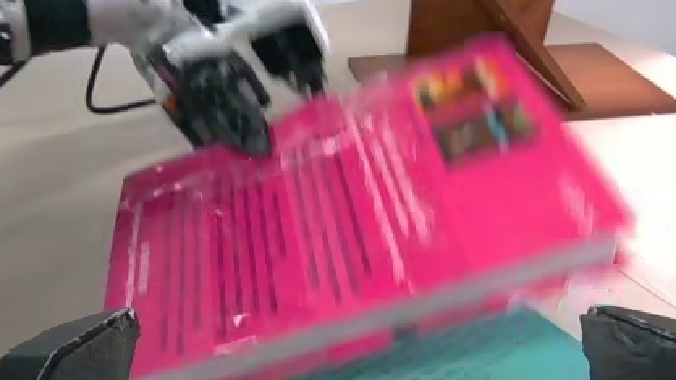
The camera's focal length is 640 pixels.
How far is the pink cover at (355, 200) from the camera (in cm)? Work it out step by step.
Physical span ~ 24.1 cm
Endpoints: (109, 281), (565, 132)
Span in the image = sqrt((565 - 109)**2 + (281 - 132)**2) = 480 px
Depth = focal length * physical span / span in the image = 640 * 24.1 / 480 = 32.1 cm
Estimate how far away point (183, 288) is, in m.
0.318
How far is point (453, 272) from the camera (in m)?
0.279
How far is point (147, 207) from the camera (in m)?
0.372
